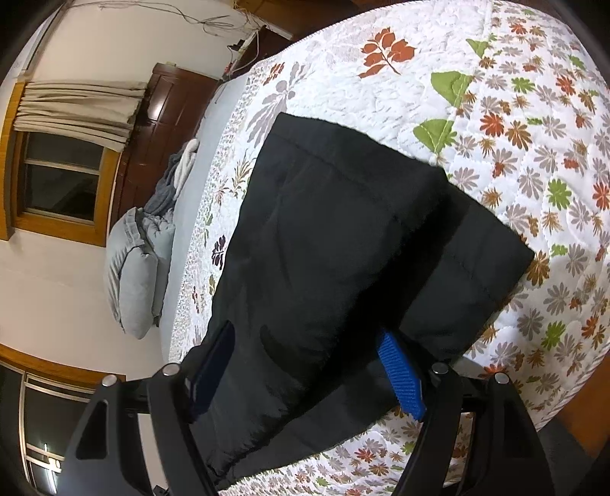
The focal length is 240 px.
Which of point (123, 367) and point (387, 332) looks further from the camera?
point (123, 367)

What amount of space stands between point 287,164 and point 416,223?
0.140 m

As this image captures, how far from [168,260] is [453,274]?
54.78 inches

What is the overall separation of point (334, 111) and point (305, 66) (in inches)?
6.33

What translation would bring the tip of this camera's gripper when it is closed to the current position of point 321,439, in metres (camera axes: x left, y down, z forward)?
(-0.011, 0.097, 0.007)

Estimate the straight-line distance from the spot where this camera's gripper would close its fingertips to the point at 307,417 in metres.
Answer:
0.087

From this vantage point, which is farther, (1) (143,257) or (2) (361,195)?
(1) (143,257)

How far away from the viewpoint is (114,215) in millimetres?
1547

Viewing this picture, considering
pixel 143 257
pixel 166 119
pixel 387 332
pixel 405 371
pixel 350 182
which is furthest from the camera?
pixel 166 119

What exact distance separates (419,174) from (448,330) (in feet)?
0.232

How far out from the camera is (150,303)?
1.200 m

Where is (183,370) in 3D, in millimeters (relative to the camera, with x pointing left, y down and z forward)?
(45, 41, 71)

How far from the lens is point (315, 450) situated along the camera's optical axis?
139 millimetres

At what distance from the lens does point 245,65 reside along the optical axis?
114.4 centimetres

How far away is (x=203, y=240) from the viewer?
21.81 inches

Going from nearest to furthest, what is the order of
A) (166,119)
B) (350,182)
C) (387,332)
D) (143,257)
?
(387,332) < (350,182) < (143,257) < (166,119)

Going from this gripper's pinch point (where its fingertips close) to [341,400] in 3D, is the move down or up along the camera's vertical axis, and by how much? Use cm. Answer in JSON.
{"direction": "down", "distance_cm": 5.3}

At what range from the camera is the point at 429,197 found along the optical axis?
8.6 cm

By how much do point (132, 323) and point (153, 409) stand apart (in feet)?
5.294

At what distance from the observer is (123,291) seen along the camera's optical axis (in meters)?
1.114

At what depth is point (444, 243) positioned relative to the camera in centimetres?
9.1

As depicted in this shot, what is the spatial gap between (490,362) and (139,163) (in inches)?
83.02

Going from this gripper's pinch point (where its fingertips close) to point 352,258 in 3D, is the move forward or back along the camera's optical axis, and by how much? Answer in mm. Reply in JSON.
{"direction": "back", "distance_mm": 20}

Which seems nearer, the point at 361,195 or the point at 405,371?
the point at 405,371

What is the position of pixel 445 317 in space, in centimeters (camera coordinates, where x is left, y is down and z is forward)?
(-6.2, 2.6, 8.8)

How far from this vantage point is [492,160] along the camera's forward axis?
0.075 meters

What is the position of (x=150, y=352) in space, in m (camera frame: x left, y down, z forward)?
(1.431, 0.869, 1.707)
